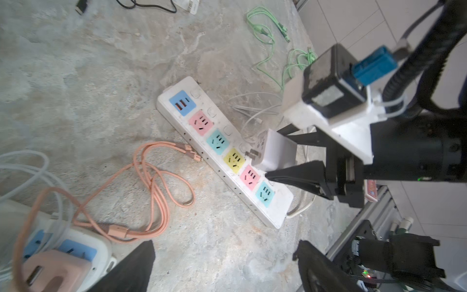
Input: Ranking the objects by how close they appear to the image's bottom edge, closest first, does the white adapter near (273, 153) rank above the white power strip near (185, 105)?
Output: Yes.
Input: If this photo were flipped left-to-right, would the white power strip be to the left or right of the white adapter?
Output: Right.
Input: Rotate this picture by 180°. Which side is the white power strip on relative to the white adapter, right or left?
Output: Right.
Input: If the robot must leave behind whichever item appears nearer the bottom of the photo, which of the white adapter or the white power strip does it take?
Output: The white power strip.
